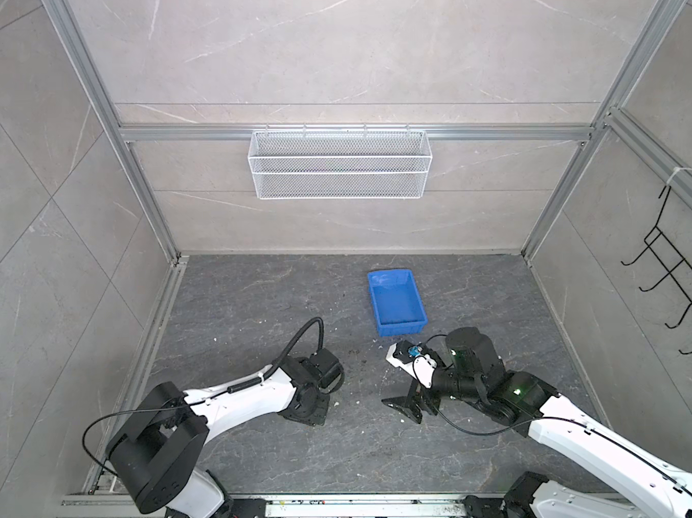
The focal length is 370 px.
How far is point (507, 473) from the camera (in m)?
0.814
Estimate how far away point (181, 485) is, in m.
0.470
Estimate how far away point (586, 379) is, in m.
1.010
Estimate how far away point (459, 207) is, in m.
1.141
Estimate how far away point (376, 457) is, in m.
0.829
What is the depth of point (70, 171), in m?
0.798
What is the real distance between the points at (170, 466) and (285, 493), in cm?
43.7
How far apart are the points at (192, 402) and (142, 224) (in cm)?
79.7
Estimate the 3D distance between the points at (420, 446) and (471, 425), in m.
0.135
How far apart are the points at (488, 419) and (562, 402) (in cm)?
39.7
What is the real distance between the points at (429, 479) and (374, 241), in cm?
71.9
